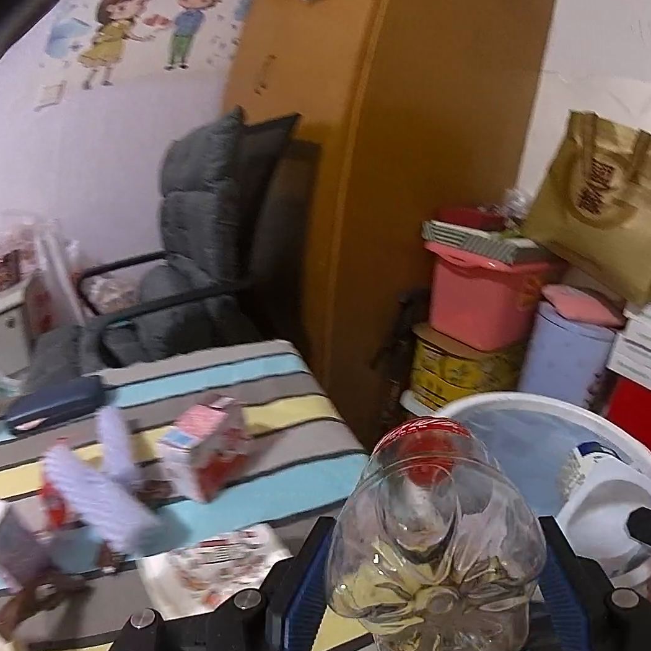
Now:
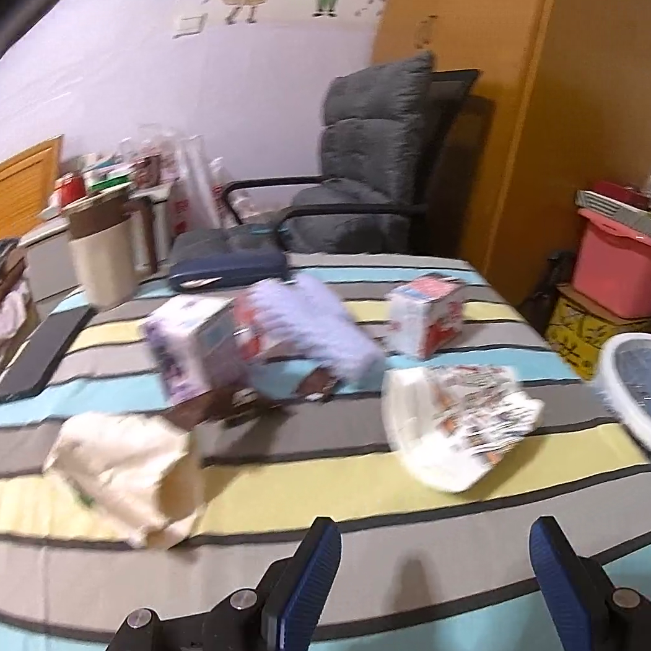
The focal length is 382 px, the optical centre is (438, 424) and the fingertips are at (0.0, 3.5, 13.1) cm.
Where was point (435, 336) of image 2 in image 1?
[214, 474]
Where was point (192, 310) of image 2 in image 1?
out of view
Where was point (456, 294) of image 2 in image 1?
[229, 422]
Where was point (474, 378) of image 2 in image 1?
[219, 555]
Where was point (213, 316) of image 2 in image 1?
out of view
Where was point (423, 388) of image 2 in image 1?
[168, 578]
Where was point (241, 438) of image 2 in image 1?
[61, 619]
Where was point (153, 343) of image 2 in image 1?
out of view
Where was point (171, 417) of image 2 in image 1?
out of view
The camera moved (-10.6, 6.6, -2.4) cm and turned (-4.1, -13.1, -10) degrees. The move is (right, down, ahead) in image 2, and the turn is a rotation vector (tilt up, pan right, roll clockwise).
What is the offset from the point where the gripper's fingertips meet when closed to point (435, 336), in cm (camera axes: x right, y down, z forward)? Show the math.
Match in image 1: (214, 474)
Lens distortion: too large to triangulate
Depth by eye ≈ 30.3 cm
Right of the camera = (x - centre x) · depth / focal length = (435 - 438) · 30.3 / 382 = -0.2 cm
Down from the camera = (y - centre y) · depth / focal length = (336 - 424) · 30.3 / 382 = -7.0 cm
From the fingertips = (right, down, depth) - fingertips = (-0.2, -7.0, 30.3) - (0.0, 3.5, 13.1) = (-0.2, -10.5, 17.2) cm
Between the fingers? no
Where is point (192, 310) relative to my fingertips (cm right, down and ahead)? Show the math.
Match in image 1: out of view, so can't triangulate
Depth by eye ≈ 17.6 cm
Right of the camera ≈ -13.9 cm
Down from the camera ≈ -6.4 cm
From the fingertips = (right, down, depth) - fingertips = (-13.9, -6.4, 17.6) - (0.0, 3.5, 13.1) = (-13.9, -9.9, 4.5) cm
Between the fingers? no
